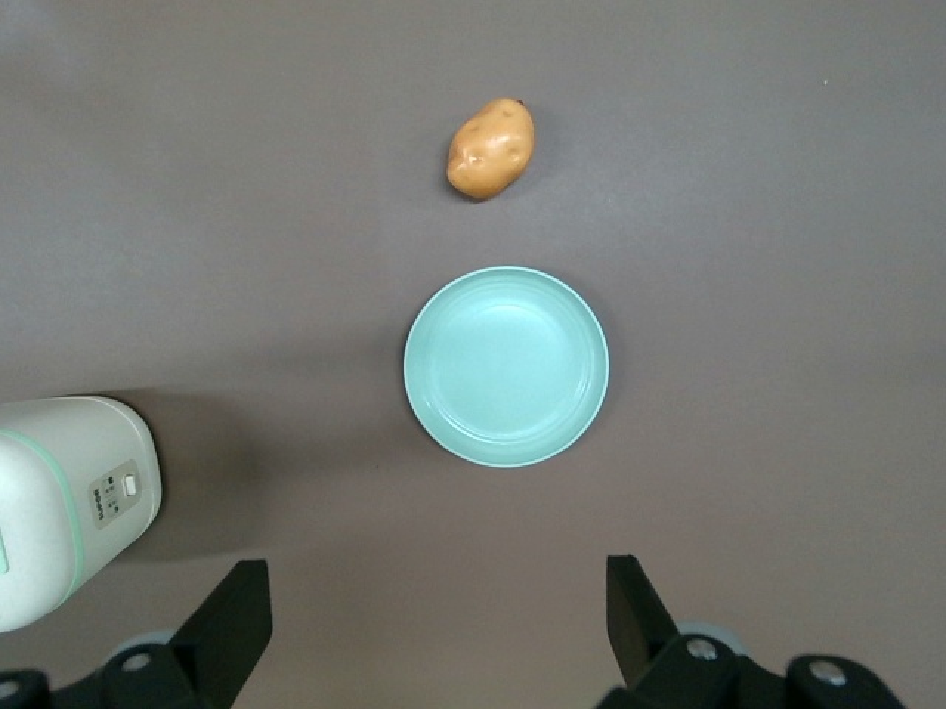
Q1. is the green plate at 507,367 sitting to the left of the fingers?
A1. nope

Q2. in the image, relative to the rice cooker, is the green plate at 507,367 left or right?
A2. right

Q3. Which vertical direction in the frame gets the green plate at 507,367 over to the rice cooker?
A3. down

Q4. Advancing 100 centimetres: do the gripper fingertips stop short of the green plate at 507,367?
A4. nope

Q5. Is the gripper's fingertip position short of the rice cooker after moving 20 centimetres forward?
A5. yep

